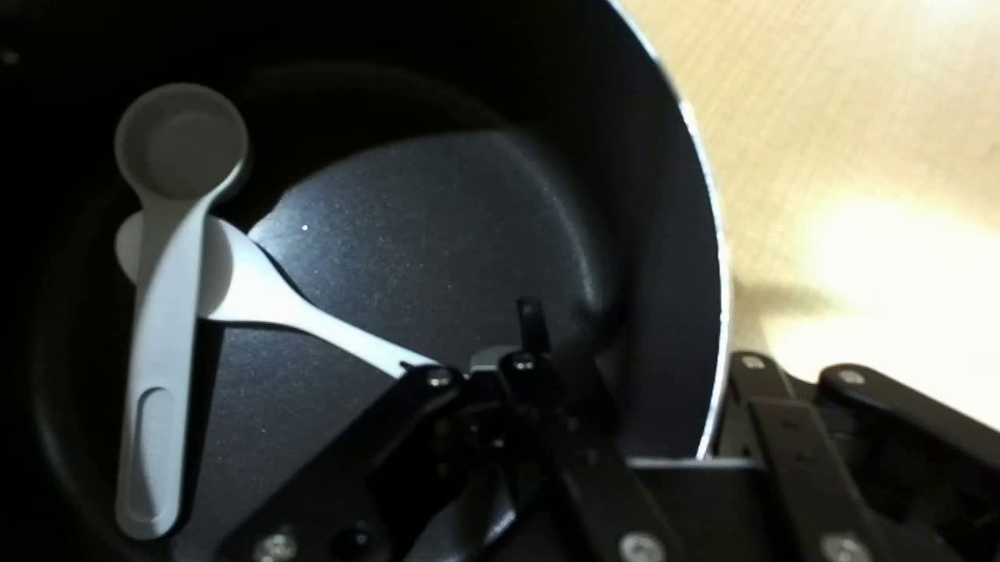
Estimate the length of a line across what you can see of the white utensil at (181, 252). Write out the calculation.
True size ~ 13.0 cm
Edges: (181, 83), (181, 480)
Size in the image = 480 - 83 = 397 px
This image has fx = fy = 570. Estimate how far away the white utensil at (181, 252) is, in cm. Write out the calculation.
Distance = focal length * true size / size in the image = 570 * 13.0 / 397 = 18.7 cm
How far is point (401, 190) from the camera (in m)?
0.20
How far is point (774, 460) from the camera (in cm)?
8.9
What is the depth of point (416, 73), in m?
0.20
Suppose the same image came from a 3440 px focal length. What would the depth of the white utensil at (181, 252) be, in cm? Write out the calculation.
Distance = focal length * true size / size in the image = 3440 * 13.0 / 397 = 112.6 cm
